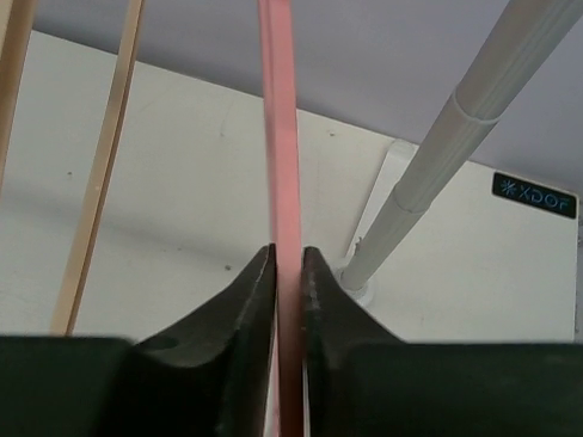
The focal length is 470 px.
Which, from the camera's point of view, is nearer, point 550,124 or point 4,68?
point 4,68

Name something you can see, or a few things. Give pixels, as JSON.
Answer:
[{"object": "stiff pink hanger", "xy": [280, 88]}]

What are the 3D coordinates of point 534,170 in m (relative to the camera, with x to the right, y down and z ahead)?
(0.303, -0.060, 0.567)

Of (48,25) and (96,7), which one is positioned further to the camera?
(48,25)

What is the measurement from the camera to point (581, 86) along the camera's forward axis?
42.4cm

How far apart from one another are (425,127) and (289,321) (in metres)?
0.480

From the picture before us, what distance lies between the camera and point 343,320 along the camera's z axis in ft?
0.303

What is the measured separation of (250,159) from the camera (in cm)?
55.4

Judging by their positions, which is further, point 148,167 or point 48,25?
point 48,25

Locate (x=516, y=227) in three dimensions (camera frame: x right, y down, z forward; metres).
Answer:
(0.271, 0.011, 0.550)

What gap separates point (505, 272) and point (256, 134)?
0.335 metres

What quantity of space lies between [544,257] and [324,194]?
0.271 m

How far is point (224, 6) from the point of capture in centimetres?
47.5

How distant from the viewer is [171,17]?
513 millimetres

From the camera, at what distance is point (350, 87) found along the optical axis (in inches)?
20.76

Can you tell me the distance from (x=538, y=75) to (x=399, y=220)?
10.74 inches

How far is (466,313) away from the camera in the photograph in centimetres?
50.9

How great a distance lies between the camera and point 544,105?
463 millimetres
